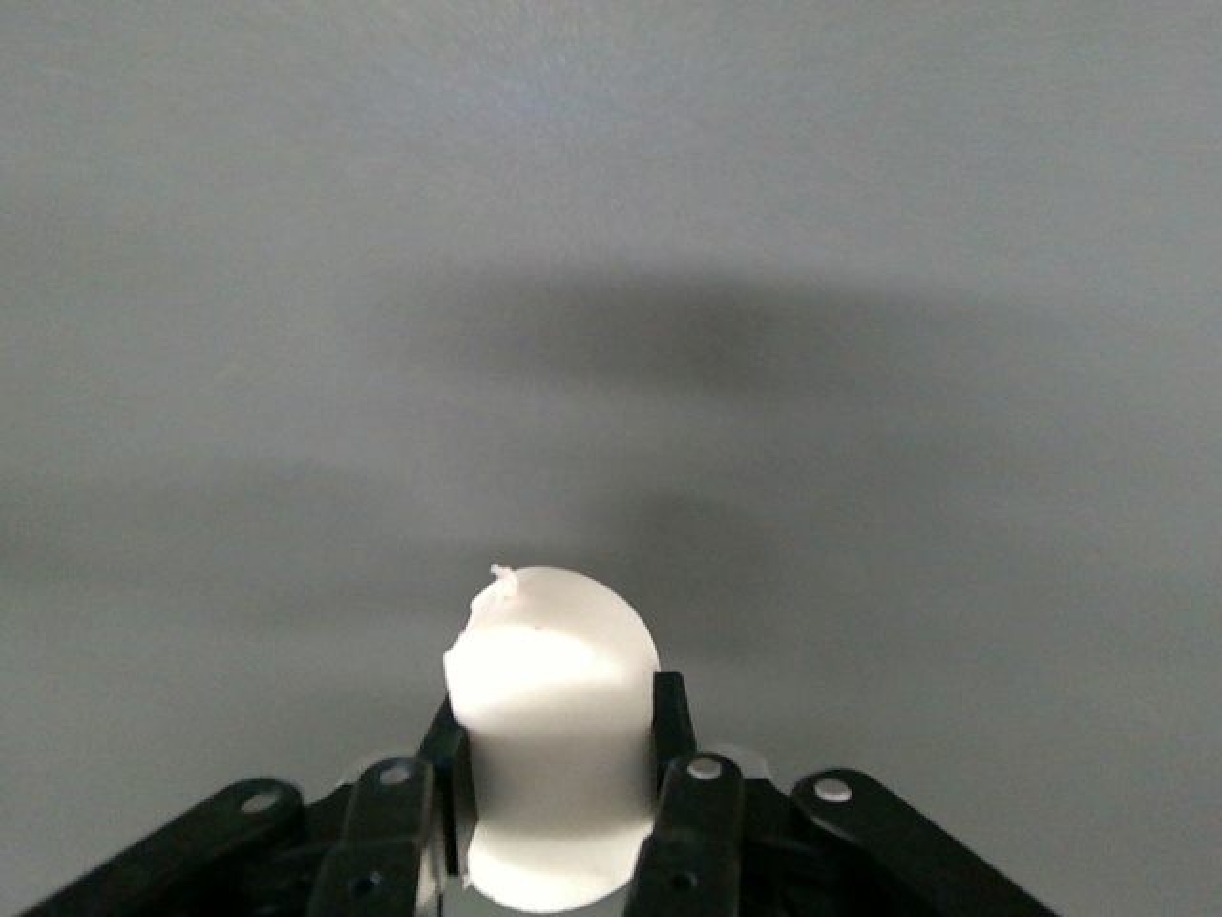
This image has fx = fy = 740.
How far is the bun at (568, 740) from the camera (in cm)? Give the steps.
Real span ≈ 3.3 cm
Endpoints: (468, 740), (652, 740)
Apparent span = 652 - 468 = 184 px
Depth = focal length × real span / apparent span = 740 × 3.3 / 184 = 13.3 cm
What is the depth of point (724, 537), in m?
0.26
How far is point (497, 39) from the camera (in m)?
0.20
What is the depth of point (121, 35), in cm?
19.5
